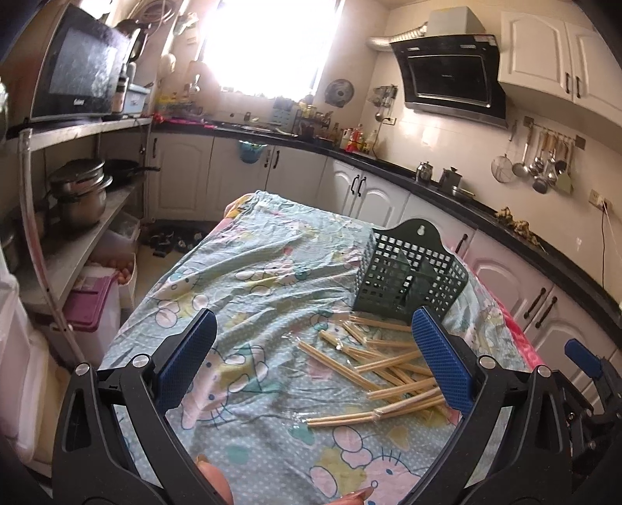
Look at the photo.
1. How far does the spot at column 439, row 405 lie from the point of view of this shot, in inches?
8.7 in
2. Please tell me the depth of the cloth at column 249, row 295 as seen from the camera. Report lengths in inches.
13.5 in
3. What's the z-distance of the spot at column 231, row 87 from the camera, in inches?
63.6 in
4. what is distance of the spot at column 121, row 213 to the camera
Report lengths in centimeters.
91.5 cm
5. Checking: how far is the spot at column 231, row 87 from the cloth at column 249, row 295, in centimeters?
199.1 cm
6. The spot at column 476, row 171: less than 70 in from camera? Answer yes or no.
Yes
